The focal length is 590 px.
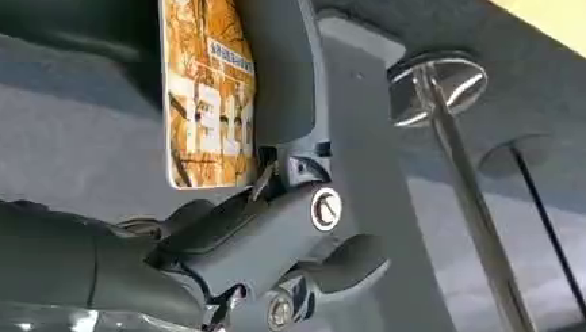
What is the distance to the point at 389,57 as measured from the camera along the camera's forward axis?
157.1 cm

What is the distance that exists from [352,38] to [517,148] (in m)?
1.06

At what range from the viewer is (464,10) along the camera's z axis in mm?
1494

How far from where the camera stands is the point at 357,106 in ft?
4.66

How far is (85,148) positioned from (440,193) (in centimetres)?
143.7

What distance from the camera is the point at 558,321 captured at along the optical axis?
4.93m

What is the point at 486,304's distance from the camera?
408.0 cm

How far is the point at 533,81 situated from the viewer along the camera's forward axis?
6.112 ft

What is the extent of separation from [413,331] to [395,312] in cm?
4.8

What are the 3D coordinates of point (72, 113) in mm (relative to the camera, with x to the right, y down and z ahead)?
(-599, -144, 1556)

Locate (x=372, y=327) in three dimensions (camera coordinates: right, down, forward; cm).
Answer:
(14.7, 29.8, 113.4)

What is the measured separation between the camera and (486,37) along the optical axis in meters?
1.61

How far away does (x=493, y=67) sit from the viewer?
5.730 feet

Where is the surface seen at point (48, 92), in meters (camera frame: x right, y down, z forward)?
(-0.628, -0.187, 1.460)

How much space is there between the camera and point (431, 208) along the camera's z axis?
2561 mm
